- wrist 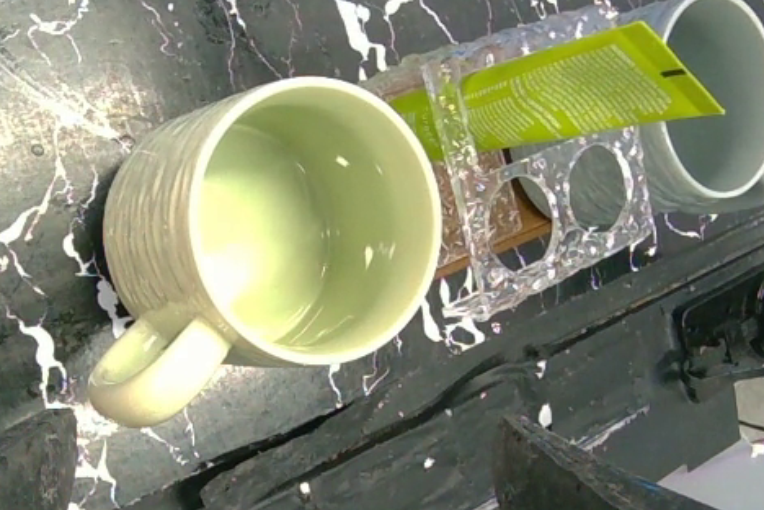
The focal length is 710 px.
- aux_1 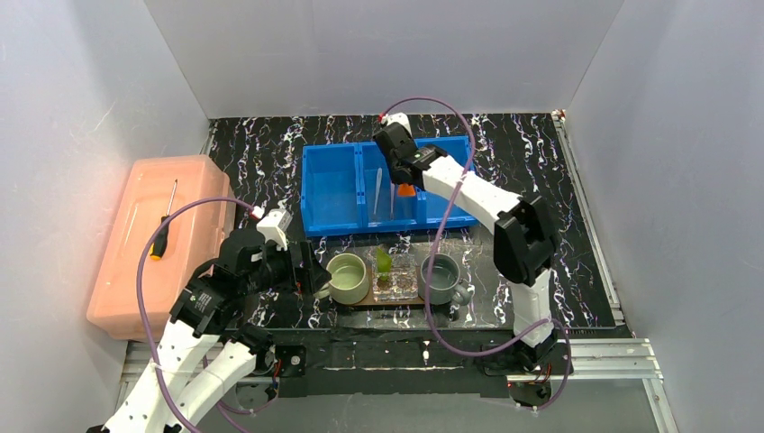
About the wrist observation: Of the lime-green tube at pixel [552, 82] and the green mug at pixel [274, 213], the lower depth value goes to the lime-green tube.
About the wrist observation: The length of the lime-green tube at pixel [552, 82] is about 7.1 cm.
